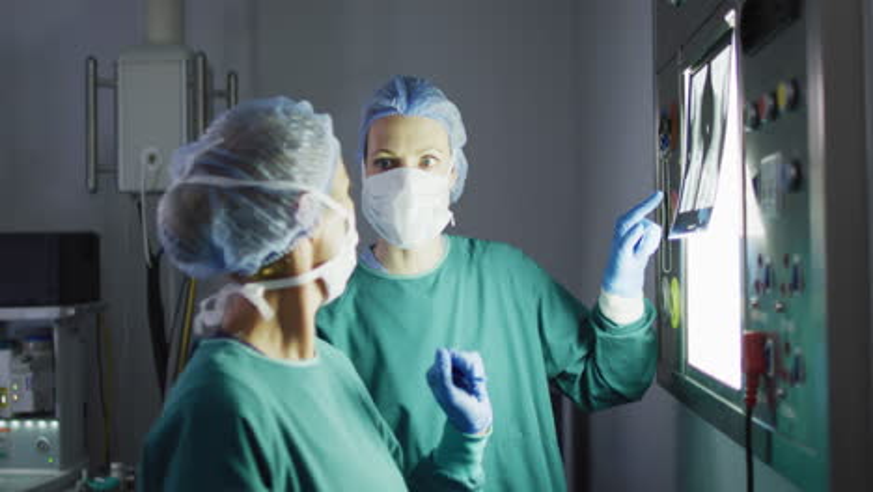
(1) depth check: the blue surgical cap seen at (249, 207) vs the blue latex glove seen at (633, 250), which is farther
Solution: The blue latex glove.
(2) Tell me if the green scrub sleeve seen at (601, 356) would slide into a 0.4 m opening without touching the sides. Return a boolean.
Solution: True
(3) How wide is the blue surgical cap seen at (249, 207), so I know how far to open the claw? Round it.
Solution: Roughly 0.2 m.
